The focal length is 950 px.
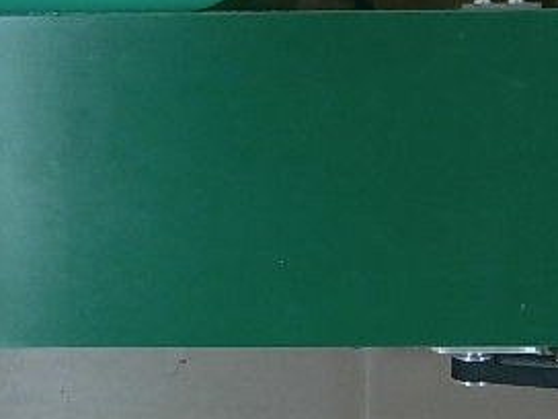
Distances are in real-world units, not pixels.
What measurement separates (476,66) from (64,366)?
0.266 metres

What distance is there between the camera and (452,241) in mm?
418

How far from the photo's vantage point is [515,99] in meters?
0.409

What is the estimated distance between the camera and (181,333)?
42.7 cm

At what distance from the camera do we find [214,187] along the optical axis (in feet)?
1.369

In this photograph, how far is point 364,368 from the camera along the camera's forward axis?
19.77 inches

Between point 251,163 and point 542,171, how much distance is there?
5.02 inches

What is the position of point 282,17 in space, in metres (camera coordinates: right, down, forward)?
(0.001, -0.082, 0.407)

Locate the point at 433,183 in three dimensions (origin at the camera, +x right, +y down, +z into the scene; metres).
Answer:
(0.068, -0.011, 0.415)

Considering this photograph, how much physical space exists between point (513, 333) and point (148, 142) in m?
0.183

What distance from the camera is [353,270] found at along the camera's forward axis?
420 millimetres

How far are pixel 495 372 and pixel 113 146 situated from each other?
0.678 ft

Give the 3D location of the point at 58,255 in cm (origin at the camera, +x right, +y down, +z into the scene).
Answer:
(-9.8, 2.1, 42.3)

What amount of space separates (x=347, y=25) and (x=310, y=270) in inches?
4.23

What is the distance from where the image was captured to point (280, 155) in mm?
415

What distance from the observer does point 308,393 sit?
0.505 m

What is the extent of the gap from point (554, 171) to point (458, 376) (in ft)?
0.372

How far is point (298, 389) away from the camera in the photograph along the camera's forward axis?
505 mm
